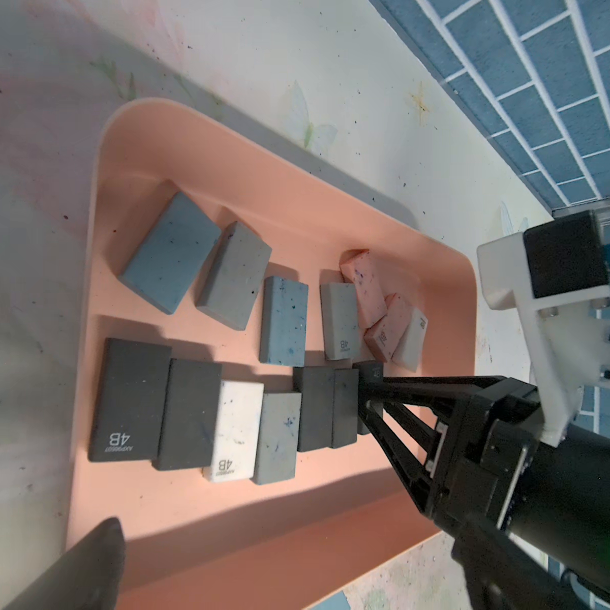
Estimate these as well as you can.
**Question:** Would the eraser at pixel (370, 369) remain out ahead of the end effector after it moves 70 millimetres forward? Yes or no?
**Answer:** yes

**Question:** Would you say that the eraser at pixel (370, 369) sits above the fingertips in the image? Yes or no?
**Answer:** yes

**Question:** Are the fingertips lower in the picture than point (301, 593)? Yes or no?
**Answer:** no

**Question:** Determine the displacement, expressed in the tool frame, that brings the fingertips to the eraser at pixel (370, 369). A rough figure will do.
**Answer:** right 52 millimetres, then down 38 millimetres, then forward 127 millimetres

